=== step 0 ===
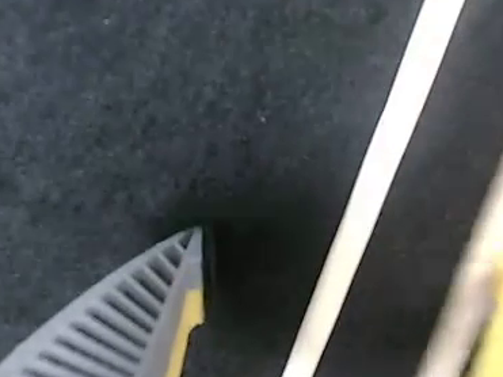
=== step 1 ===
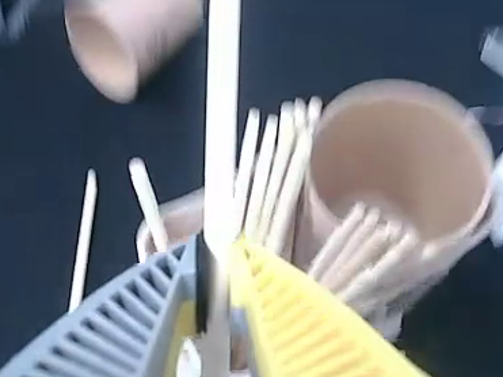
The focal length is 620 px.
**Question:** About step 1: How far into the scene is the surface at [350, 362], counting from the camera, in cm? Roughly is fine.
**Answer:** Approx. 10 cm

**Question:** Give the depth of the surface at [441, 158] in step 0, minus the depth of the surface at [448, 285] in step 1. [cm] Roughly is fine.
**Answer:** -30 cm

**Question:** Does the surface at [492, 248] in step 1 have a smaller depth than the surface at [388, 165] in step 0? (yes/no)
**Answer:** No

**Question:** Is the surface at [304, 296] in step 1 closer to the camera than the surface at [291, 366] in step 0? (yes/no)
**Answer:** Yes

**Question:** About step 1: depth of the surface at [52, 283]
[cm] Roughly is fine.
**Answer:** Approx. 41 cm

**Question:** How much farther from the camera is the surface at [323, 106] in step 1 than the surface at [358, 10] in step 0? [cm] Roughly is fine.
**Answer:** 37 cm

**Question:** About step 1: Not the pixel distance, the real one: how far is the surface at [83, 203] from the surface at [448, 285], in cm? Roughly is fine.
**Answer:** Approx. 26 cm

